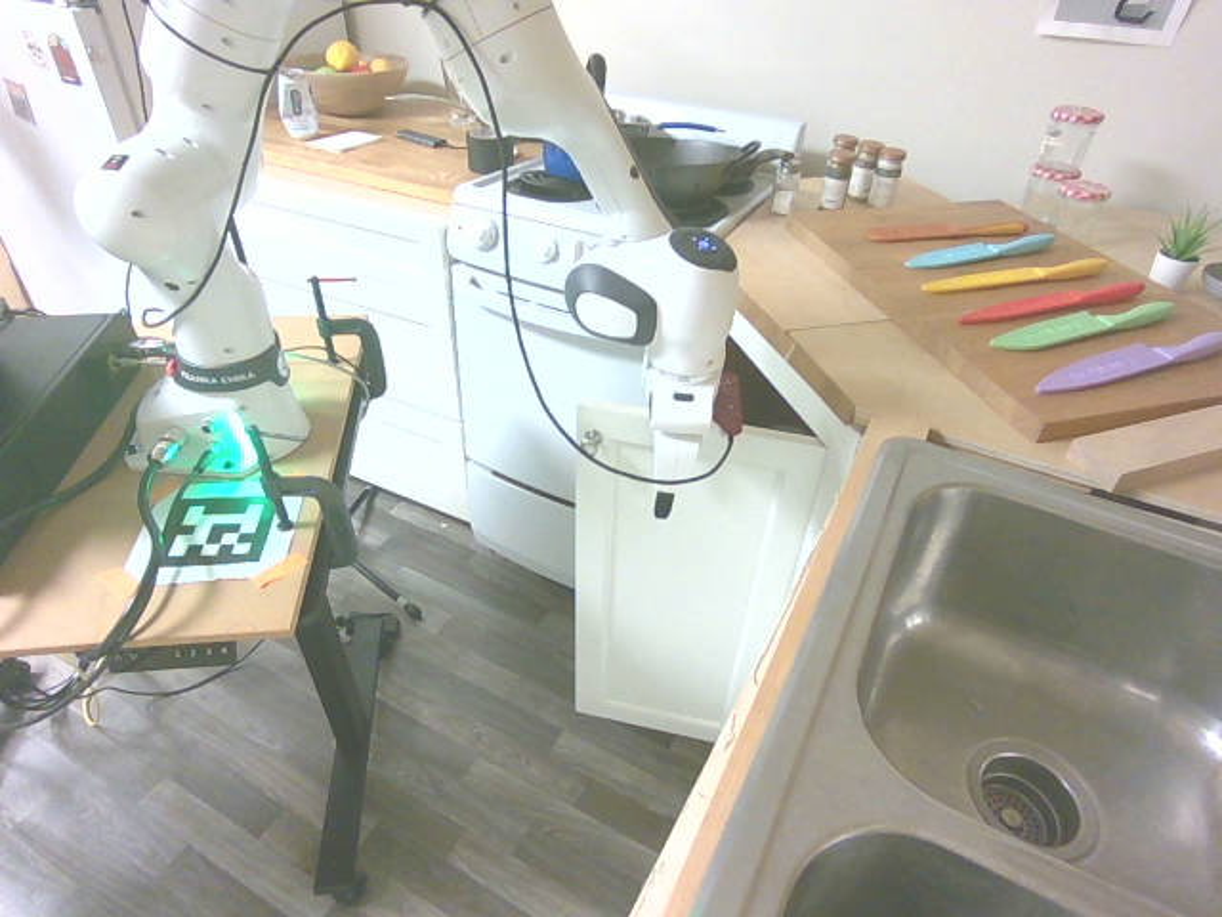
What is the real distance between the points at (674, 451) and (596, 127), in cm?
33.8
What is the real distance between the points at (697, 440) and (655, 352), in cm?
10.2
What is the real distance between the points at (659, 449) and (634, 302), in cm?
15.6
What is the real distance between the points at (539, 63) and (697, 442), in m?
0.39
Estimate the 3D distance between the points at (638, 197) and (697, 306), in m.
0.17
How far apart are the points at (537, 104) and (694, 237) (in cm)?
18.8
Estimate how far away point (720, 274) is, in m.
0.72
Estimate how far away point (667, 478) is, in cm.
81.0
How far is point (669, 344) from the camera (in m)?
0.77
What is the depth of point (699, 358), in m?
0.78
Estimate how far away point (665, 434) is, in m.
0.79
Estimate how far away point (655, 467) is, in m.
0.80
